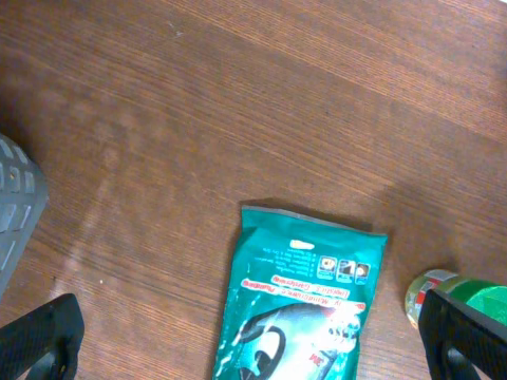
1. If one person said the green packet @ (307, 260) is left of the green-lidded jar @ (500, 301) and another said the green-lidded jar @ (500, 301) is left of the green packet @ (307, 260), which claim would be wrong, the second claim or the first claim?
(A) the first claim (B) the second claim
B
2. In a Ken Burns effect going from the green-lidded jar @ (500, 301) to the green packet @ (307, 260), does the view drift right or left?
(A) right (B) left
B
